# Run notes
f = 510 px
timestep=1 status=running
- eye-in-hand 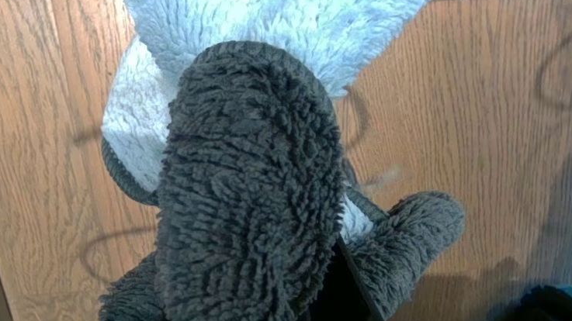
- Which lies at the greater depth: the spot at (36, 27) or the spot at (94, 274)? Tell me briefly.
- The spot at (94, 274) is deeper.
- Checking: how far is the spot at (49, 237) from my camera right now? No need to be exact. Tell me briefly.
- That's 49 cm.
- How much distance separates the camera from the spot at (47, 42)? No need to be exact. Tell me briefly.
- Estimated at 43 cm.
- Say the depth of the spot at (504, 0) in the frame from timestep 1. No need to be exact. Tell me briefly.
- About 47 cm.
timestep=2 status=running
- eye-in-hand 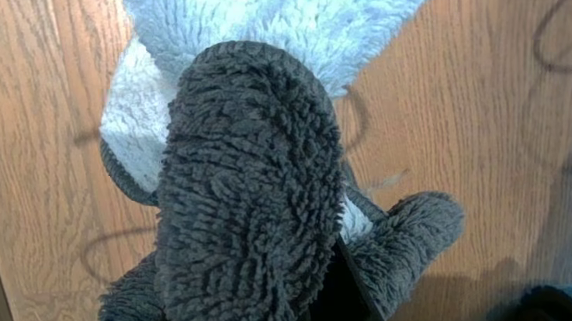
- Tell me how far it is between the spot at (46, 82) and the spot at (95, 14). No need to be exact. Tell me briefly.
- roughly 8 cm
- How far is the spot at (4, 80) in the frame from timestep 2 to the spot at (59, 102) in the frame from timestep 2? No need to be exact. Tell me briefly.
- 5 cm or so.
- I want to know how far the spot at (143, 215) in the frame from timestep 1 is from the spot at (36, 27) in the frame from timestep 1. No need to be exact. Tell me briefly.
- About 20 cm.
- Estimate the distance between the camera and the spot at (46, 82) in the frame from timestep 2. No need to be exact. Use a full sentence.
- The spot at (46, 82) in the frame from timestep 2 sits about 44 cm away.
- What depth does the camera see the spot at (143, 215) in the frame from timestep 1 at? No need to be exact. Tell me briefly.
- Roughly 50 cm.
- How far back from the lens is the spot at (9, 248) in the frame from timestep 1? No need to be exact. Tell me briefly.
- Somewhere near 49 cm.
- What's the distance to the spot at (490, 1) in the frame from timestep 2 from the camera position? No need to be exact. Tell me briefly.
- Close to 47 cm.
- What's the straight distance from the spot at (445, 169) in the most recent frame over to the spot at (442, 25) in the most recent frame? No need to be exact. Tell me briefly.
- approx 14 cm
